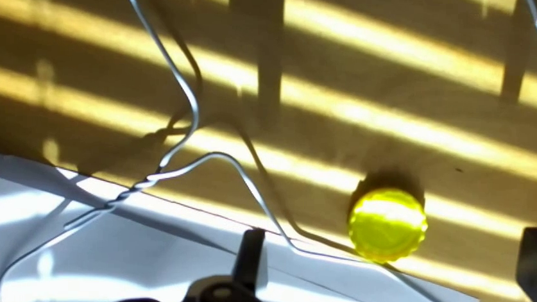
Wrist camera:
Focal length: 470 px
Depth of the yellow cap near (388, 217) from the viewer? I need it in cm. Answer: 18.7 centimeters
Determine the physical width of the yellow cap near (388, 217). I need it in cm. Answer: 3.1 centimeters
